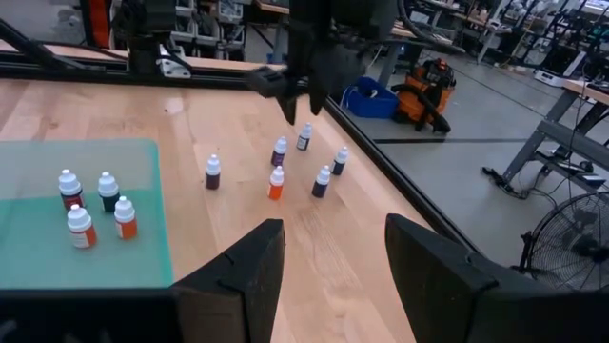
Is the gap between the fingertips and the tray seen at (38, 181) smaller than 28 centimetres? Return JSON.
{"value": false}
